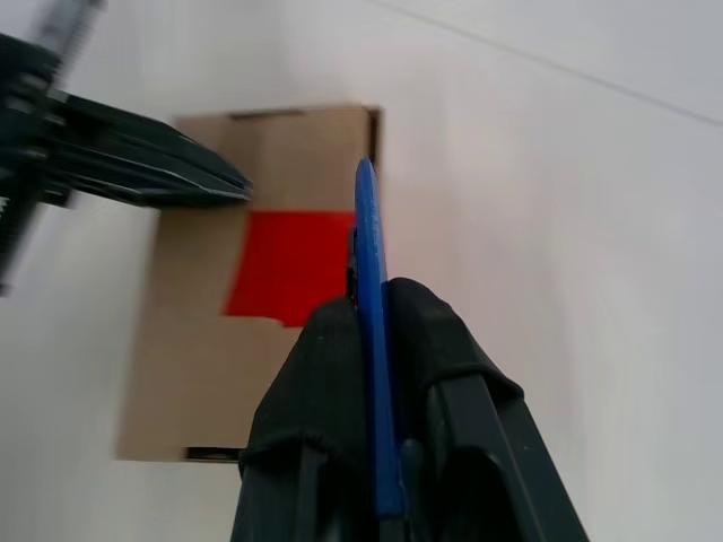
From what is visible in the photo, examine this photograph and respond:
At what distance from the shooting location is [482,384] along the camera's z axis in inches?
2.38

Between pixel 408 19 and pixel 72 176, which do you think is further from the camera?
pixel 408 19

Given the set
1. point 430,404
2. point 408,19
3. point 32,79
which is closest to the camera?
point 430,404

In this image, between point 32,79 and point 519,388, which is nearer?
point 519,388

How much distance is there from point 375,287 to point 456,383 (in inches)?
1.10

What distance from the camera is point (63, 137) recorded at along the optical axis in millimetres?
153

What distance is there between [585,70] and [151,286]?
26.4cm

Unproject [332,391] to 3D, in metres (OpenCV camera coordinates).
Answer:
(-0.003, 0.017, 0.061)

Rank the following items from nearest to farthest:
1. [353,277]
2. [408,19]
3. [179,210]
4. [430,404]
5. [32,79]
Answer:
[430,404], [353,277], [32,79], [179,210], [408,19]

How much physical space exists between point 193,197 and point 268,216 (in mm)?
28

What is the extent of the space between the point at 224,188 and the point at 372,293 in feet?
0.34

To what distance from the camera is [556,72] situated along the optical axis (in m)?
0.26

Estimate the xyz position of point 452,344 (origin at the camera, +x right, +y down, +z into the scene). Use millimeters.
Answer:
(15, 11, 66)

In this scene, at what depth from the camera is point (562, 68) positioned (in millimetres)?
263

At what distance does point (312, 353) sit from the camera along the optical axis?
6.8 centimetres

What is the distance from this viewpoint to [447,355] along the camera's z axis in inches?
2.51

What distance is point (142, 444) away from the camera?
0.15 meters

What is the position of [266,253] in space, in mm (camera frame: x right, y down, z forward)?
(-32, -6, 166)

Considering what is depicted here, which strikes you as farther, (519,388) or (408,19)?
(408,19)

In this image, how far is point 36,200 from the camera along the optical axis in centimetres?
15.8

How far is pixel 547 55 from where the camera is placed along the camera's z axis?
10.50 inches

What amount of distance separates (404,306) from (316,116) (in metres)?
0.14

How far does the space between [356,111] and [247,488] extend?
6.45 inches
